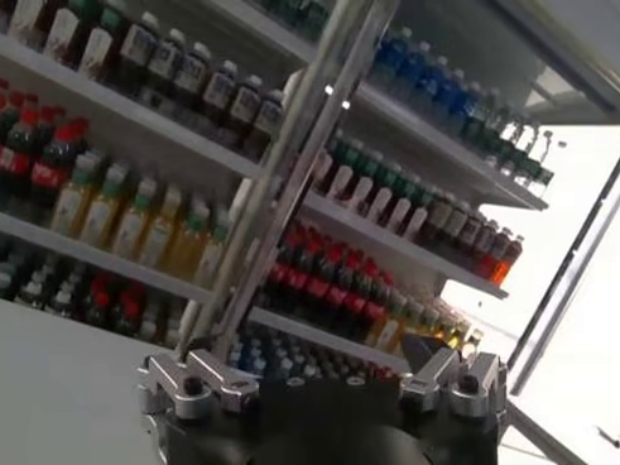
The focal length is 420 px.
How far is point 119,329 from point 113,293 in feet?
0.368

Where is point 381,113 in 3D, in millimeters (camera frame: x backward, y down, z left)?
(-1266, -357, -214)

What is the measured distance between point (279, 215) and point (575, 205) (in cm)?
186.4

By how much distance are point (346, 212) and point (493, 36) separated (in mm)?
885

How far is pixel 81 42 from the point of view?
924 millimetres

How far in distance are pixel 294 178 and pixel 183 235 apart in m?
0.326

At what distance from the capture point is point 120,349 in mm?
506

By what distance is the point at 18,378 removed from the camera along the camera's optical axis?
1.243 ft

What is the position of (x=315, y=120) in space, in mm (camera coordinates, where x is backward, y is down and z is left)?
(-994, -264, -10)

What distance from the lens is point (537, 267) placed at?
222.7 cm

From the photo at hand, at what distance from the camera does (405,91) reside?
127.1 cm

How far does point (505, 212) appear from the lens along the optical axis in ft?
6.413

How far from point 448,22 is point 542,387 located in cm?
245.9

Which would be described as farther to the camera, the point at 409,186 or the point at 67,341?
the point at 409,186

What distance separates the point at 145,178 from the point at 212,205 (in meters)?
0.196

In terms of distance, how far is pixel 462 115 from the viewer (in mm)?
1338

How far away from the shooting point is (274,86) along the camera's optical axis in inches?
50.60

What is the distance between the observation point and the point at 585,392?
2895mm

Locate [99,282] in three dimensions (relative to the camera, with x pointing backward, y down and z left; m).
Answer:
(-1.074, 0.132, 0.560)

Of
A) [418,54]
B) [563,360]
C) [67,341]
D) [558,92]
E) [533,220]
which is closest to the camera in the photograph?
[67,341]

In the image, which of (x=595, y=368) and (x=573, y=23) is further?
(x=595, y=368)

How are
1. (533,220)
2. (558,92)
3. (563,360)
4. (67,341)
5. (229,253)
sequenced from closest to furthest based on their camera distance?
(67,341) < (229,253) < (558,92) < (533,220) < (563,360)
